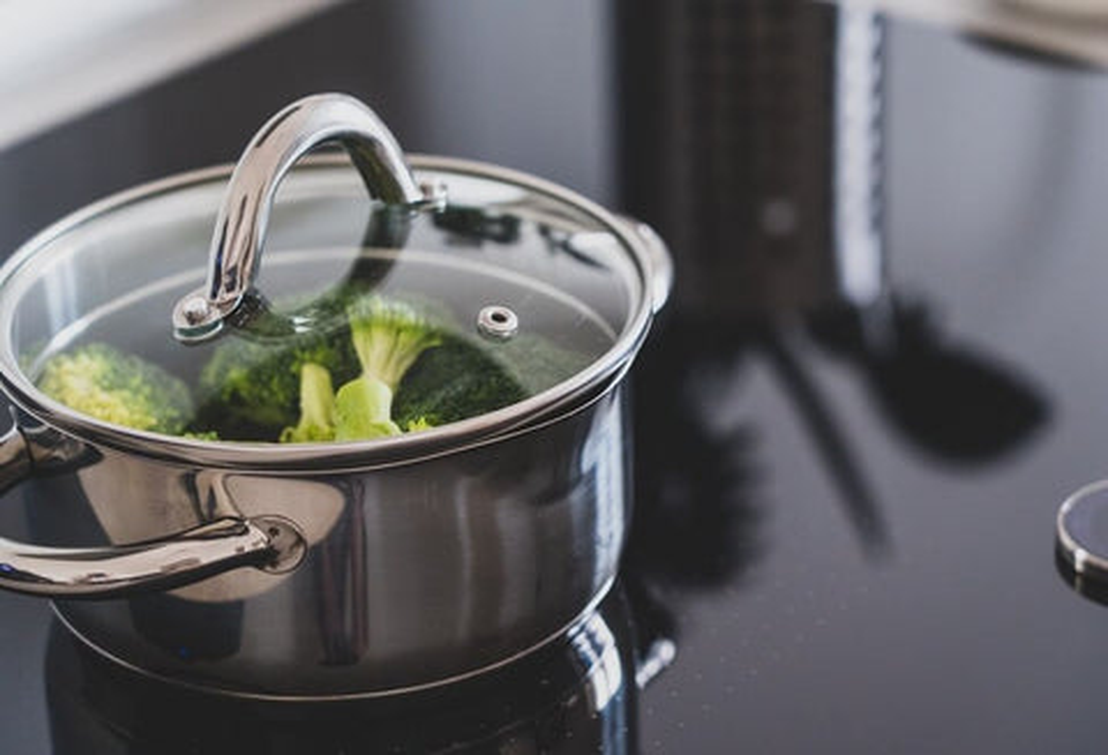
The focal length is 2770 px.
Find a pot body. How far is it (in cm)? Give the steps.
Pixel: (361, 559)
Endpoints: (56, 606), (624, 532)
Size in the image = √((624 − 56)² + (606 − 532)²) = 573 px
True size ≈ 17.8 cm
Depth = focal length × true size ÷ size in the image = 2770 × 17.8 ÷ 573 = 86.0 cm
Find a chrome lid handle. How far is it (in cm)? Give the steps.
Pixel: (266, 183)
Endpoints: (174, 310), (375, 114)
Size in the image = √((375 − 174)² + (310 − 114)²) = 281 px
True size ≈ 8.9 cm
Depth = focal length × true size ÷ size in the image = 2770 × 8.9 ÷ 281 = 87.7 cm
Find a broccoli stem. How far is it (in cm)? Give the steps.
Pixel: (379, 365)
Endpoints: (354, 439), (400, 303)
Size in the image = √((400 − 354)² + (439 − 303)²) = 144 px
True size ≈ 4.7 cm
Depth = focal length × true size ÷ size in the image = 2770 × 4.7 ÷ 144 = 90.4 cm
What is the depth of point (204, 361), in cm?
92.1
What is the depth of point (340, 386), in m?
0.896
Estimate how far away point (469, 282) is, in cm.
94.4
